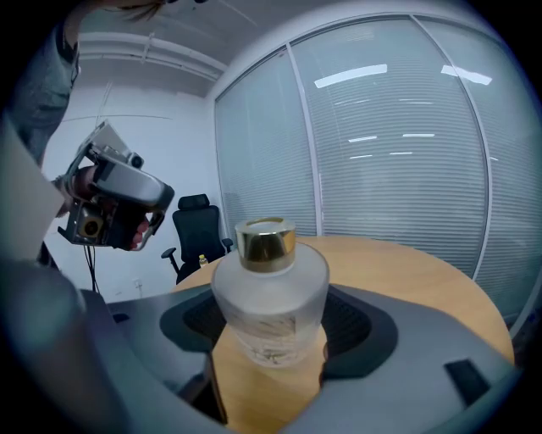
Euclidean distance the black chair at column 193, row 223 to the small container at column 269, row 292: 1505 mm
depth at the small container at column 269, row 292: 55 mm
front-most of the black chair at column 193, row 223, the surface at column 302, row 162: the surface at column 302, row 162
the surface at column 384, row 206 range from camera: 570 mm
camera range to the surface at column 313, row 188: 800 mm
farther from camera (the surface at column 310, row 194 vs the surface at column 212, row 217): the surface at column 212, row 217
range the surface at column 212, row 217 to the surface at column 279, row 122: 1159 mm
